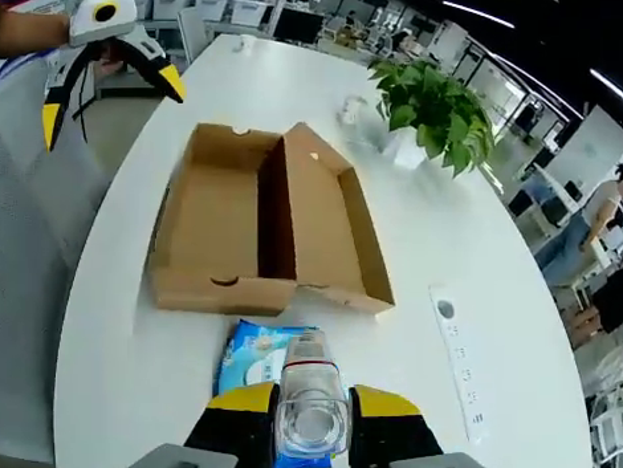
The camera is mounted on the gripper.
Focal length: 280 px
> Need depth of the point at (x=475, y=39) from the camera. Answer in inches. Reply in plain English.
The point at (x=475, y=39) is at a depth of 163.9 in.
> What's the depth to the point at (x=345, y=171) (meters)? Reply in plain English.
Measured from the camera, the point at (x=345, y=171) is 0.551 m away.
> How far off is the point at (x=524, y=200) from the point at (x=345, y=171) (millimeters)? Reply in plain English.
distance from the point at (x=345, y=171) to the point at (x=524, y=200) is roughly 3906 mm
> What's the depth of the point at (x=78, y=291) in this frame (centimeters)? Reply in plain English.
In camera coordinates, the point at (x=78, y=291) has a depth of 26.6 cm.
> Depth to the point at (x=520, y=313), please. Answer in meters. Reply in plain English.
Relative to the camera, the point at (x=520, y=313) sits at a depth of 0.544 m.
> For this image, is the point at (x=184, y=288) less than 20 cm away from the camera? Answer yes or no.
No.
